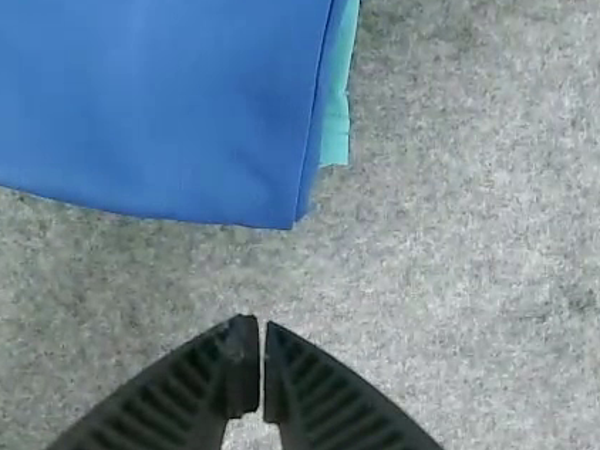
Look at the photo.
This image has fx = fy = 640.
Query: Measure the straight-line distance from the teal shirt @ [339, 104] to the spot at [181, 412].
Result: About 16.3 cm, straight-line.
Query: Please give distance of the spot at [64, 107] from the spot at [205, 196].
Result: Looks like 5.0 cm.
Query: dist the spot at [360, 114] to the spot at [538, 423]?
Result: Looks like 16.9 cm.
